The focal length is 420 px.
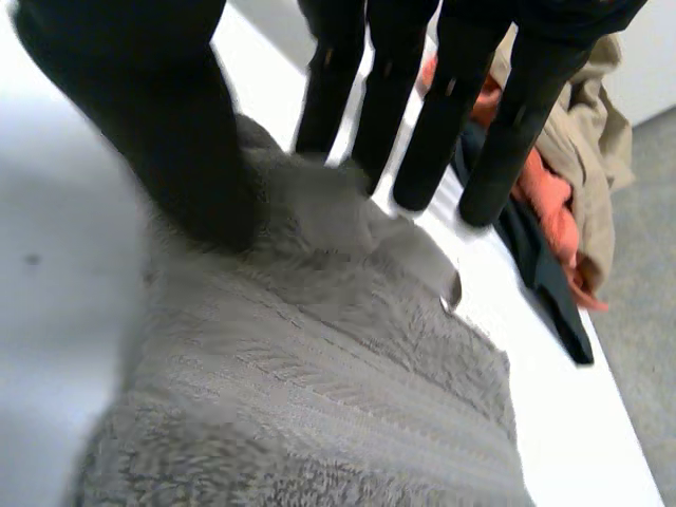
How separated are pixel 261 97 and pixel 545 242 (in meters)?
0.309

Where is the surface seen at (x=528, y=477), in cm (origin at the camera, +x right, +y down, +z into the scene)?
(11.5, 13.6, 24.5)

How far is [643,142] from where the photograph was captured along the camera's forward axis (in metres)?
0.724

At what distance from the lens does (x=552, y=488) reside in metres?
0.263

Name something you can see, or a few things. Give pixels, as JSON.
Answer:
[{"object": "towel", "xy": [318, 401]}]

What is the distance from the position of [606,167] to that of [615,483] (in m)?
0.355

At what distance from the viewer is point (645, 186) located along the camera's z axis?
685mm

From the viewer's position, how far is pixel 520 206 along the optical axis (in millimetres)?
422

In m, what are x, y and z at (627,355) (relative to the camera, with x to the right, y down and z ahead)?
(0.422, 0.151, 0.592)

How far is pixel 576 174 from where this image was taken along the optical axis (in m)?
0.410

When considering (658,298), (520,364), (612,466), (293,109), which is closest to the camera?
(293,109)

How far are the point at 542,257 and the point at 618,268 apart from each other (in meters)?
0.369

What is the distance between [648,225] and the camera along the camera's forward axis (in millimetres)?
654

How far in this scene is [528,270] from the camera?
405 mm

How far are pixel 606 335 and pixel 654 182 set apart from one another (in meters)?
0.273

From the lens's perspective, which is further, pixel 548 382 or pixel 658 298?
pixel 658 298

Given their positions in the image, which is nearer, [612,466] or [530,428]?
[530,428]

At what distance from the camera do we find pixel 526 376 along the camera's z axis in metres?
0.314
